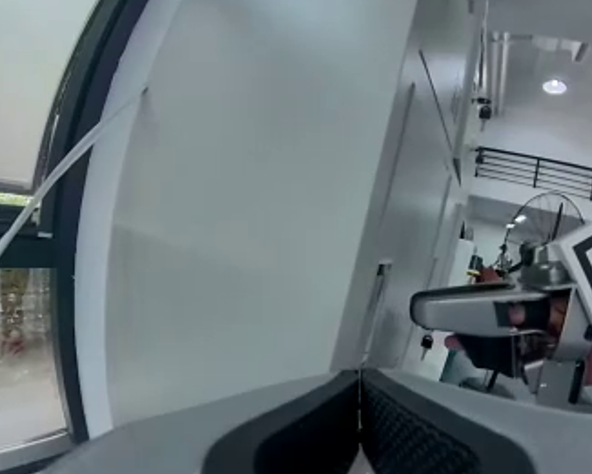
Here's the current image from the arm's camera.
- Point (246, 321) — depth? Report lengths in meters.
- about 0.228 m
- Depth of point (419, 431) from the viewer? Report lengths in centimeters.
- about 6.3 cm
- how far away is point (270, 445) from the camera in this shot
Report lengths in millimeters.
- about 62 mm
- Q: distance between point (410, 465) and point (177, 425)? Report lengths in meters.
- about 0.069 m
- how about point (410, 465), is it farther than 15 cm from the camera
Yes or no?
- no
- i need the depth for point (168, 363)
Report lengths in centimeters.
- about 30.9 cm
